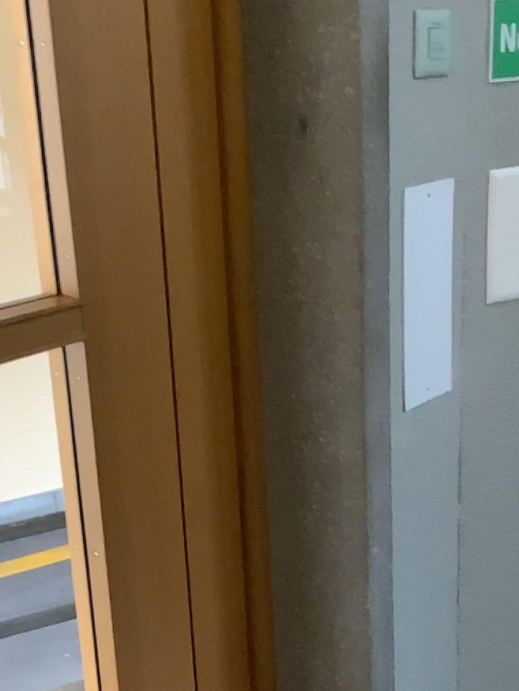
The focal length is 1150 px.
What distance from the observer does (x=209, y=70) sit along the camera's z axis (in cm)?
155

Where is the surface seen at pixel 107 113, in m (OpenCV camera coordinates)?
(-0.19, -0.29, 1.43)

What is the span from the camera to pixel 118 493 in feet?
5.04

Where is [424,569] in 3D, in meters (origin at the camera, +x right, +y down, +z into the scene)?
(0.27, 0.37, 1.88)

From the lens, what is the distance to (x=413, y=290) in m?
1.75

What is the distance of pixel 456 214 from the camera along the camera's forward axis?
1781 millimetres

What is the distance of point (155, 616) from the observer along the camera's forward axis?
1.62 metres

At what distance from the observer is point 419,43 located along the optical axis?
1669 millimetres

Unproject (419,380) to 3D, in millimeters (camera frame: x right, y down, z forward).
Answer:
(246, 56, 1792)

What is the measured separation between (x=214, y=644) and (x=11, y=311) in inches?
25.5

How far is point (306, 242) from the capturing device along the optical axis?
158cm

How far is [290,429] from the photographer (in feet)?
5.48

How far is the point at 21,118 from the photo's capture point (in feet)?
4.43
